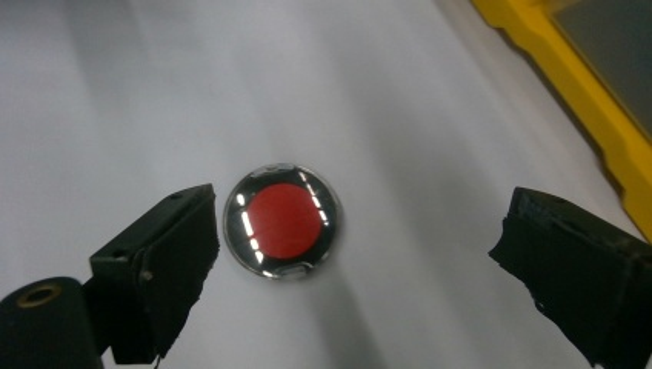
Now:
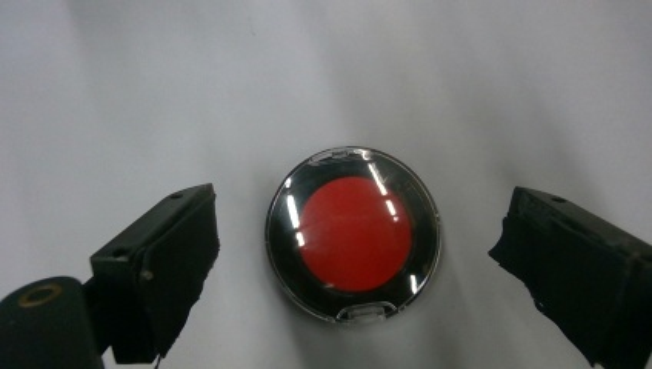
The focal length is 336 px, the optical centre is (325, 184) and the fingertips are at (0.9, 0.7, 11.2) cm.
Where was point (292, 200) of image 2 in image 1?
[240, 202]
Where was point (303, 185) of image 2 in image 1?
[247, 191]
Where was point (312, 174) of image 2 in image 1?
[254, 183]
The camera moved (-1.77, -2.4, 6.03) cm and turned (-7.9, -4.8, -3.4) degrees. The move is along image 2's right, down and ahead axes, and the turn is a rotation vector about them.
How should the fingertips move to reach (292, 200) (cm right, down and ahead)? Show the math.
Same point in image 1: (240, 202)
Lens distortion: small
Corrected for the turn = (240, 202) rotated by (7.9, 4.8, 3.4) degrees = (270, 151)
Shift in y = 151 - 200 = -49 px
Pixels from centre = 151 - 184 = -33 px
Depth = (focal length * move down - pixels from centre * move ahead) / shift = (336 * (-2.4) - (-33) * 6.03) / (-49) = (-806.4 - (-198.99)) / (-49) = -607.41 / (-49) = 12.4 cm
Right of the camera = (x - centre x) * depth / focal length = (292 - 325) * 12.4 / 336 = -1.2 cm
Down from the camera = (y - centre y) * depth / focal length = (200 - 184) * 12.4 / 336 = 0.6 cm
Offset = (right, down, depth) - fingertips = (-1.2, 0.6, 12.4) - (0.9, 0.7, 11.2) = (-2.1, -0.1, 1.2) cm
If I closed now, would that point be between the fingertips? maybe
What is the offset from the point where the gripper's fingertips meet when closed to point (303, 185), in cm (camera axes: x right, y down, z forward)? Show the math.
Same point in image 1: (247, 191)
Lens distortion: small
Corrected for the turn = (247, 191) rotated by (7.9, 4.8, 3.4) degrees = (277, 141)
Shift in y = 141 - 185 = -44 px
Pixels from centre = 141 - 184 = -43 px
Depth = (focal length * move down - pixels from centre * move ahead) / shift = (336 * (-2.4) - (-43) * 6.03) / (-44) = (-806.4 - (-259.29)) / (-44) = -547.11 / (-44) = 12.4 cm
Right of the camera = (x - centre x) * depth / focal length = (303 - 325) * 12.4 / 336 = -0.8 cm
Down from the camera = (y - centre y) * depth / focal length = (185 - 184) * 12.4 / 336 = 0.0 cm
Offset = (right, down, depth) - fingertips = (-0.8, 0.0, 12.4) - (0.9, 0.7, 11.2) = (-1.7, -0.7, 1.2) cm
If I closed now, would that point be between the fingertips? maybe
